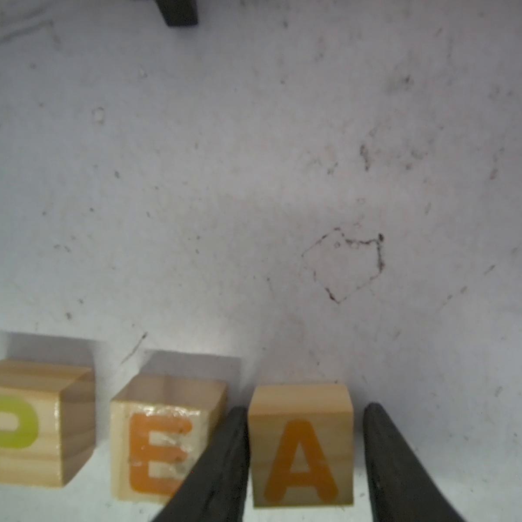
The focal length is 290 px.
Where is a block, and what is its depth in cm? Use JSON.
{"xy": [301, 447], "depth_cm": 8.4}
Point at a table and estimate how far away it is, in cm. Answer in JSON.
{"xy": [344, 181], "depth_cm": 8.9}
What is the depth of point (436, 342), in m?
0.10
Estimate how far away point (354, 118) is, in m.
0.09
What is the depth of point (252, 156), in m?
0.09
